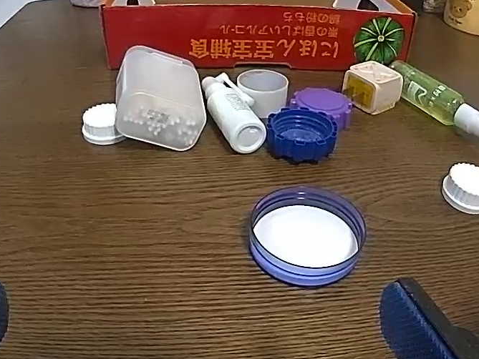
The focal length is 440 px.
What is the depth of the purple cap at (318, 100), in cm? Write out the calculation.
Actual size ≈ 4.9 cm
Opposite edges: (297, 90), (350, 115)
Apparent size = √((350 - 297)² + (115 - 90)²) = 59 px
Distance = focal length × actual size / apparent size = 440 × 4.9 / 59 = 36.5 cm
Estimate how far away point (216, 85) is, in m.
0.367
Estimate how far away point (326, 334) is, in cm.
19.7
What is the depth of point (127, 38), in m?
0.429
